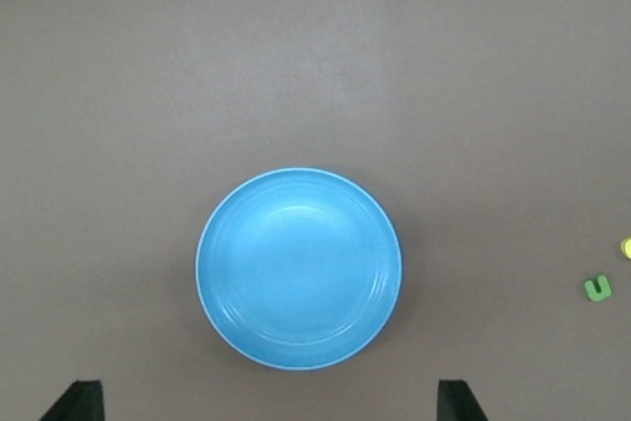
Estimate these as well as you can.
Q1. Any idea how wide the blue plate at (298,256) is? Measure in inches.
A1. Probably around 7.8 in.

